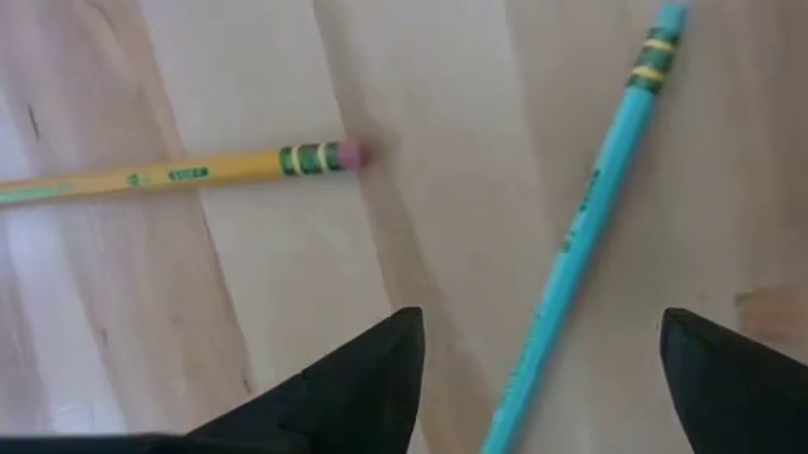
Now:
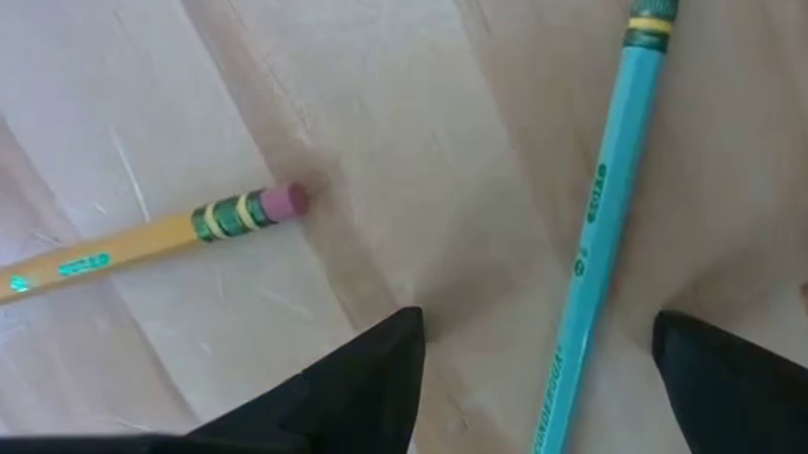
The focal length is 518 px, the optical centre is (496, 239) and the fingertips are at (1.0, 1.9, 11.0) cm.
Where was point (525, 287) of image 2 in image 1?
[521, 255]
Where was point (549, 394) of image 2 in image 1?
[525, 346]
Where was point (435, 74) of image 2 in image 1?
[483, 80]
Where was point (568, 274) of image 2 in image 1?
[557, 248]
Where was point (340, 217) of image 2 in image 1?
[391, 175]
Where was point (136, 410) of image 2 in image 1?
[191, 318]
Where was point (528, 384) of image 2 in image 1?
[511, 333]
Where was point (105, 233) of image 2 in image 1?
[207, 153]
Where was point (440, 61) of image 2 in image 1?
[488, 71]
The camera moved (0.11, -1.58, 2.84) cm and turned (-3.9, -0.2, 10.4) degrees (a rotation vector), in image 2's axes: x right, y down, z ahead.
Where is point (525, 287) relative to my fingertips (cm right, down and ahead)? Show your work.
Same point in image 1: (521, 255)
Lens distortion: small
Corrected for the turn = (521, 255) rotated by (3.9, 0.2, -10.4) degrees = (522, 215)
Shift in y = 215 - 287 = -72 px
Pixels from centre = 215 - 239 = -24 px
Depth = (focal length * move down - pixels from centre * move ahead) / shift = (518 * (-1.58) - (-24) * 2.84) / (-72) = (-818.44 - (-68.16)) / (-72) = -750.28 / (-72) = 10.4 cm
Right of the camera = (x - centre x) * depth / focal length = (525 - 496) * 10.4 / 518 = 0.6 cm
Down from the camera = (y - centre y) * depth / focal length = (287 - 239) * 10.4 / 518 = 1.0 cm
Offset = (right, down, depth) - fingertips = (0.6, 1.0, 10.4) - (1.0, 1.9, 11.0) = (-0.4, -0.9, -0.6) cm
Between the fingers? maybe
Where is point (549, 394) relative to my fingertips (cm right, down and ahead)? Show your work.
Same point in image 1: (525, 346)
Lens distortion: small
Corrected for the turn = (525, 346) rotated by (3.9, 0.2, -10.4) degrees = (542, 303)
Shift in y = 303 - 394 = -91 px
Pixels from centre = 303 - 239 = 64 px
Depth = (focal length * move down - pixels from centre * move ahead) / shift = (518 * (-1.58) - 64 * 2.84) / (-91) = (-818.44 - 181.76) / (-91) = -1000.2 / (-91) = 11.0 cm
Right of the camera = (x - centre x) * depth / focal length = (549 - 496) * 11.0 / 518 = 1.1 cm
Down from the camera = (y - centre y) * depth / focal length = (394 - 239) * 11.0 / 518 = 3.3 cm
Offset = (right, down, depth) - fingertips = (1.1, 3.3, 11.0) - (1.0, 1.9, 11.0) = (0.1, 1.4, 0.0) cm
Between the fingers? maybe
